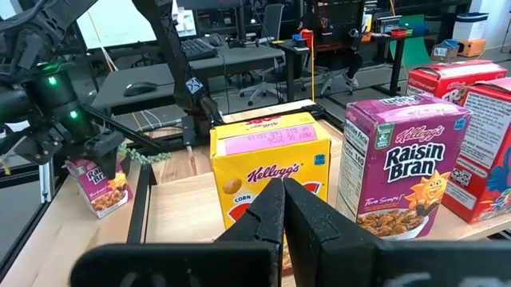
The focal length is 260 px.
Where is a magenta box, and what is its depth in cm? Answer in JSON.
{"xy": [403, 130], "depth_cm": 17.4}
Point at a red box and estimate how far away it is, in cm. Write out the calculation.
Position in the image: (477, 190)
Edge pixels: (476, 83), (476, 221)
Apparent span = 221 - 83 = 138 px
True span ≈ 12.4 cm
Distance from the camera = focal length * true span / apparent span = 260 * 12.4 / 138 = 23.4 cm
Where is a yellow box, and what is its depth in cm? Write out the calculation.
Position in the image: (275, 147)
Edge pixels: (214, 179), (328, 154)
Apparent span = sqrt((328 - 214)^2 + (179 - 154)^2) = 117 px
True span ≈ 7.1 cm
Distance from the camera = focal length * true span / apparent span = 260 * 7.1 / 117 = 15.8 cm
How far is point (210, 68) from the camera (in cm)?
102.7
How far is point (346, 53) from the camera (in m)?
2.792
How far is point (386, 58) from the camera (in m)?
4.376
